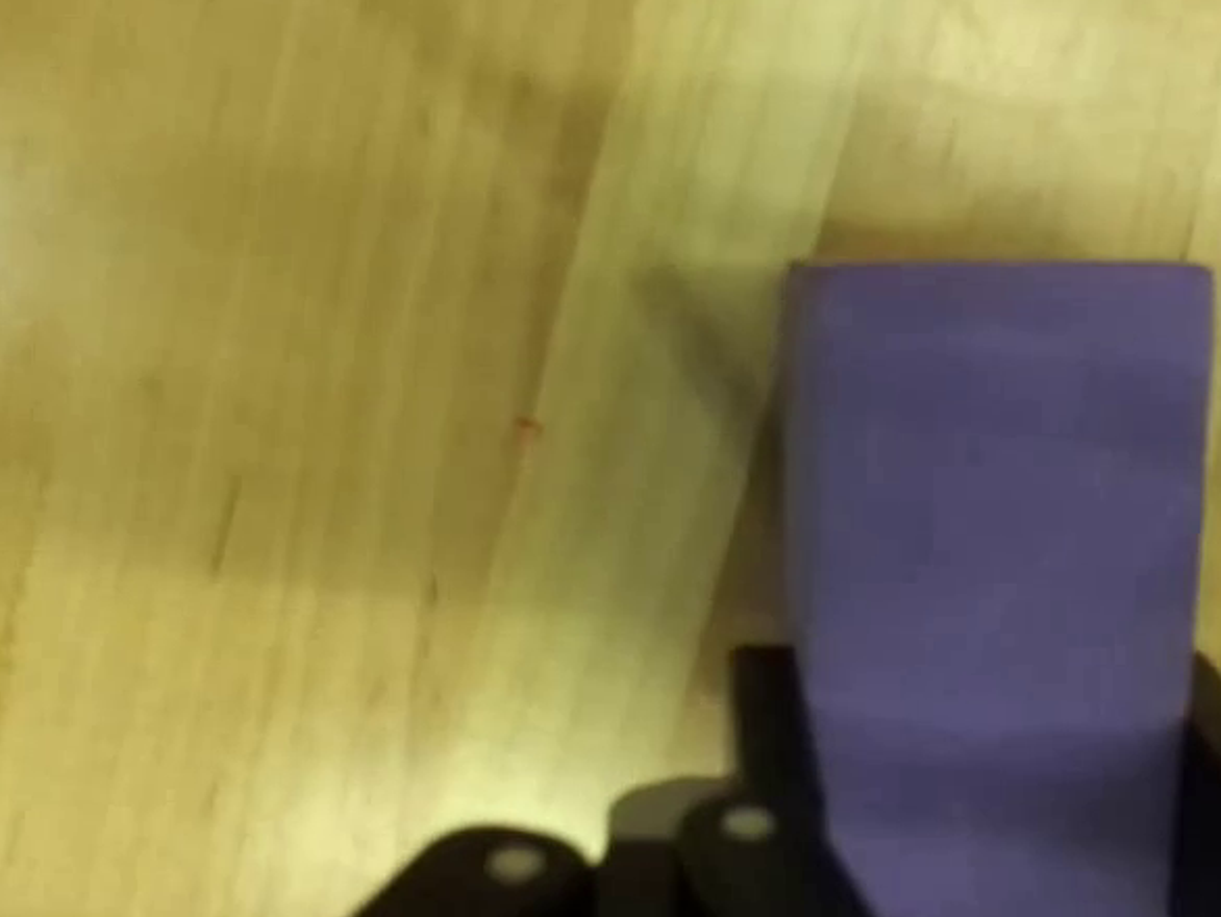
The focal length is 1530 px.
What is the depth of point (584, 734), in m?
0.191
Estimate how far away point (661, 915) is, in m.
0.121
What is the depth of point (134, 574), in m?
0.185
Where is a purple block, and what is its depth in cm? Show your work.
Location: (1003, 480)
Edge pixels: (790, 631), (1191, 650)
Apparent size = √((1191 − 790)² + (650 − 631)²) = 401 px
True size ≈ 4.0 cm
Distance from the camera = focal length × true size ÷ apparent size = 1530 × 4.0 ÷ 401 = 15.3 cm
